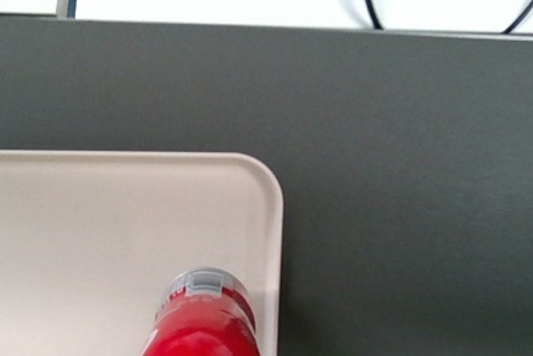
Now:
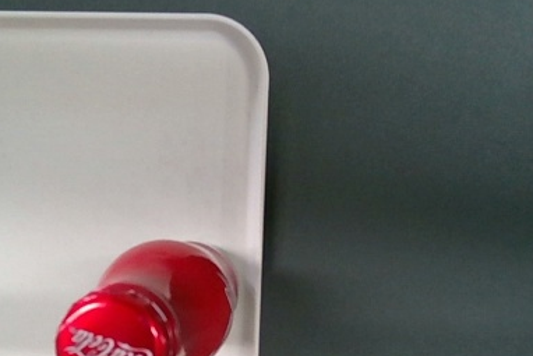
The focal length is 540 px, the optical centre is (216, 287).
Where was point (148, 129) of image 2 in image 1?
[183, 244]
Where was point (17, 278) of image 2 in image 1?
out of view
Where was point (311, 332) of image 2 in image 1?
out of view
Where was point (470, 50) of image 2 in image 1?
[457, 182]
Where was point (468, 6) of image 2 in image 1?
[453, 145]
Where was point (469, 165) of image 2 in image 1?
[459, 278]
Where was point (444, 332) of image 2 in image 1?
out of view
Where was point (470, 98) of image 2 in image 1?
[458, 221]
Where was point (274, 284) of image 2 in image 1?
out of view
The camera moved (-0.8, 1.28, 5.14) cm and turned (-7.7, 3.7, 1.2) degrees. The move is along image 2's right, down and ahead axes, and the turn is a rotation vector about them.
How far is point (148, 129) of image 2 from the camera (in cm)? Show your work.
Match in image 1: (183, 244)
Lens distortion: small
Without the rotation = (183, 244) rotated by (7.7, -3.7, -1.2) degrees = (145, 170)
Disparity in y = 170 - 129 = 41 px
Pixels from centre = 170 - 287 = -117 px
Depth = (focal length * move down - pixels from centre * move ahead) / disparity = (540 * 1.28 - (-117) * 5.14) / 41 = (691.2 - (-601.38)) / 41 = 1292.58 / 41 = 31.5 cm
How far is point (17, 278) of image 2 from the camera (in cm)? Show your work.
Match in image 1: out of view, so can't triangulate
Estimated depth ≈ 31.2 cm
